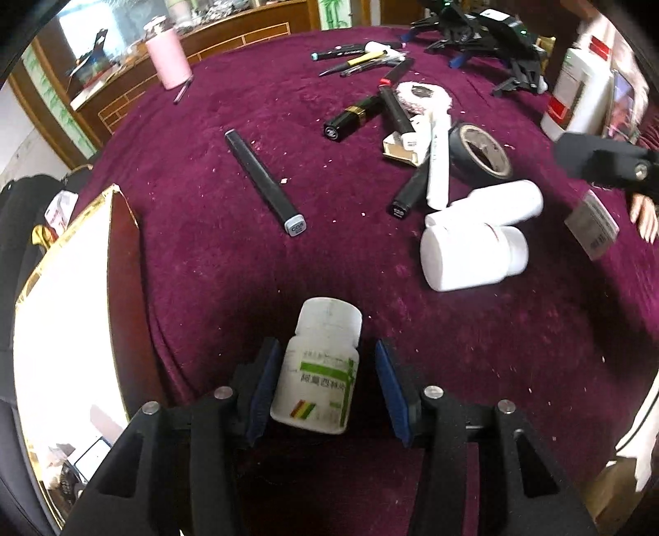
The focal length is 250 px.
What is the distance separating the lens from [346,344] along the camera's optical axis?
110 mm

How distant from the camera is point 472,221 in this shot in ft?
0.422

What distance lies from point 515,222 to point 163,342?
0.251m

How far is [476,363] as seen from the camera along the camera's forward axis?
0.395ft

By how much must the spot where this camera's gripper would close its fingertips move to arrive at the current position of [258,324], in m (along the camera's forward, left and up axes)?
(0.010, 0.040, 0.008)

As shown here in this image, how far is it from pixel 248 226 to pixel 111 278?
0.330 ft

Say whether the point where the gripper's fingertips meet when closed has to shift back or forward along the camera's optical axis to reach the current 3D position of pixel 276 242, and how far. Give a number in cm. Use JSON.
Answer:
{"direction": "forward", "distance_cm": 3.1}

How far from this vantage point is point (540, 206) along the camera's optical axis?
0.433 ft

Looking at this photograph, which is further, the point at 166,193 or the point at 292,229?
the point at 166,193

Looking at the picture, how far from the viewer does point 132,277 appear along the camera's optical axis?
138mm

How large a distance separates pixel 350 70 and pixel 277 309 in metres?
0.326

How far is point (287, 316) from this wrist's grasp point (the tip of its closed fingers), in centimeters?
2.8

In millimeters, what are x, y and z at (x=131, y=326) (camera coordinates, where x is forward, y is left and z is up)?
(115, 117, -29)

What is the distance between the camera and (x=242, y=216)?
17.2 cm

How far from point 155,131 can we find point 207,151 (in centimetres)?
16.5

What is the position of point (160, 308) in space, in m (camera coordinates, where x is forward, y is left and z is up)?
(0.150, 0.119, -0.022)

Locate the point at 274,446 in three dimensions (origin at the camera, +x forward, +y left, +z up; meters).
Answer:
(0.112, 0.029, -0.091)

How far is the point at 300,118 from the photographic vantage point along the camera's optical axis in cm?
22.1

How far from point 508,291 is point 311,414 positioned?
139mm

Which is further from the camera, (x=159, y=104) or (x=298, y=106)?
(x=159, y=104)

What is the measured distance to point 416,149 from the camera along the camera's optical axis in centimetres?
16.1

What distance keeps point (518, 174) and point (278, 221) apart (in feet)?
0.725

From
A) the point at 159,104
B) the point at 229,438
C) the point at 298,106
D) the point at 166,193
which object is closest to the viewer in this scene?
the point at 229,438

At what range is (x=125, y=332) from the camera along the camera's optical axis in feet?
0.349

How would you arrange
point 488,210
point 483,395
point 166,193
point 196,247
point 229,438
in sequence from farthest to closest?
point 166,193 → point 196,247 → point 488,210 → point 483,395 → point 229,438

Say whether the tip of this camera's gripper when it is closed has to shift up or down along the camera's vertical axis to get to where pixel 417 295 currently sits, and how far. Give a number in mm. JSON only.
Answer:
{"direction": "up", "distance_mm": 24}

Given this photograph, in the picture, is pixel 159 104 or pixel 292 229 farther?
pixel 159 104
